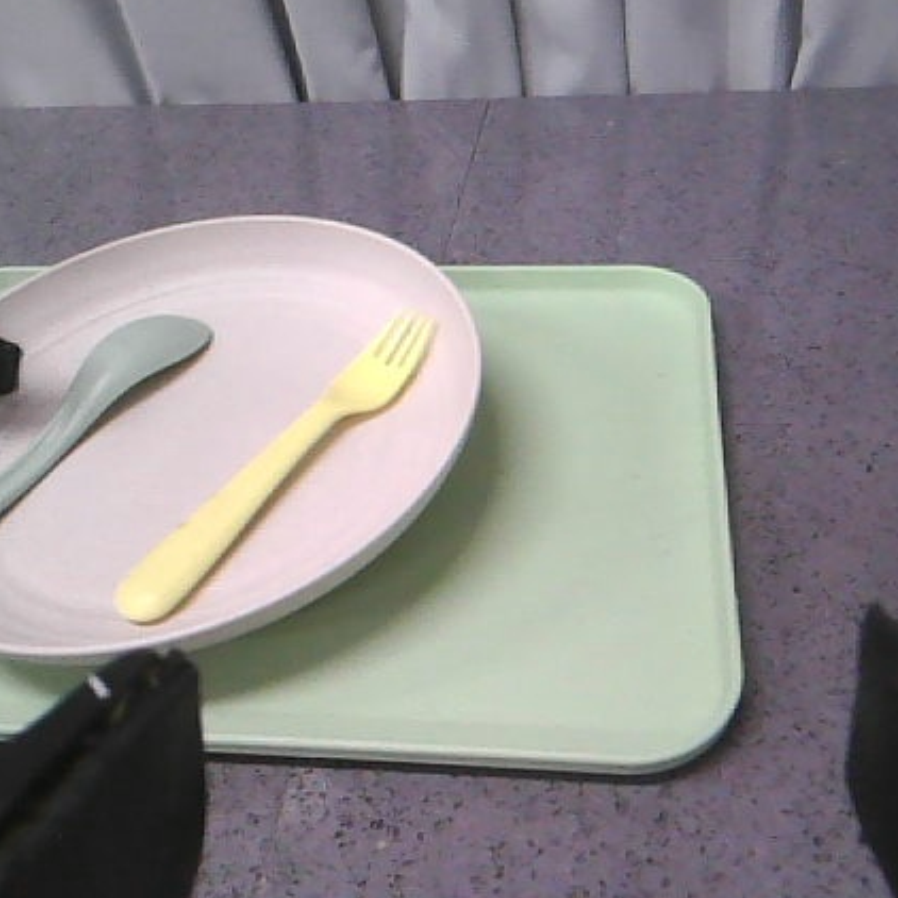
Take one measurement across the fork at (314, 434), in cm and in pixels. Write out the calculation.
Actual span ~ 17.2 cm
Edges: (124, 616), (432, 322)
Apparent span = sqrt((432 - 124)**2 + (616 - 322)**2) = 426 px
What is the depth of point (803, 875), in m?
0.28
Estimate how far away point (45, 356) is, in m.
0.45
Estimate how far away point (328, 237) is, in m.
0.47
